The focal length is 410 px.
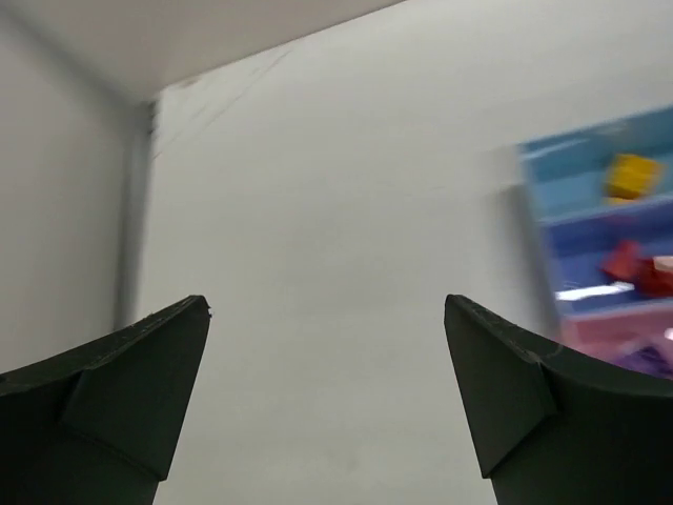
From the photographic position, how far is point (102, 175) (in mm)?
634

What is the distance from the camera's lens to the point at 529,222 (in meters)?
0.389

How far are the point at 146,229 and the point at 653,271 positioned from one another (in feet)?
1.876

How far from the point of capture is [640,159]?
35.0 cm

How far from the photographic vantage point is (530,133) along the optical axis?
0.414 metres

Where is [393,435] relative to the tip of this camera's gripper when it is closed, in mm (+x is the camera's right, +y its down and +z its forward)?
(56, 146, 227)

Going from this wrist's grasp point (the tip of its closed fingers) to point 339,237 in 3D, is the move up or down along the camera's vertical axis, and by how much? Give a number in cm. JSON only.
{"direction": "up", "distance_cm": 4.0}

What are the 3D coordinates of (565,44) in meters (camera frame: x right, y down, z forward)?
(0.238, -0.225, 0.429)

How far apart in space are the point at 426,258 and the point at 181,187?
0.353m

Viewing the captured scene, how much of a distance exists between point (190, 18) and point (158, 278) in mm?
345

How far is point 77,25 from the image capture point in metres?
0.543

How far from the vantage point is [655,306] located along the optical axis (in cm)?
28.9

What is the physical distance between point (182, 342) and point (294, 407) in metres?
0.313

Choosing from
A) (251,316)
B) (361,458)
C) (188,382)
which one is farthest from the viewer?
(251,316)

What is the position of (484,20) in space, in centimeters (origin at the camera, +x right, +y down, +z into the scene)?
(16.8, -27.6, 47.2)

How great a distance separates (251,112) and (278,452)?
0.425 meters

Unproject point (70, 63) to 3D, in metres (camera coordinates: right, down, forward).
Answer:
(-0.398, -0.289, 0.603)

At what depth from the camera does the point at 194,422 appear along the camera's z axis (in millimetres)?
452

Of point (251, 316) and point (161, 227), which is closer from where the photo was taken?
point (251, 316)

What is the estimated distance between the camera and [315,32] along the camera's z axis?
0.562 meters

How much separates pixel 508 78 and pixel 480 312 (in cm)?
40.8

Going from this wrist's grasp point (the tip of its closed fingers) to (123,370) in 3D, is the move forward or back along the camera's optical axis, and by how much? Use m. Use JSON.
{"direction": "back", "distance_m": 0.054}

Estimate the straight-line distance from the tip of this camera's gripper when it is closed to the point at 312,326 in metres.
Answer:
0.292

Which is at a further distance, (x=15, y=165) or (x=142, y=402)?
(x=15, y=165)

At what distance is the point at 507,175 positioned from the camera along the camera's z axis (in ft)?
1.345

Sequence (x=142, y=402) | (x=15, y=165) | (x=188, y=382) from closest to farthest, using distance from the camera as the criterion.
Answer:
(x=142, y=402) < (x=188, y=382) < (x=15, y=165)
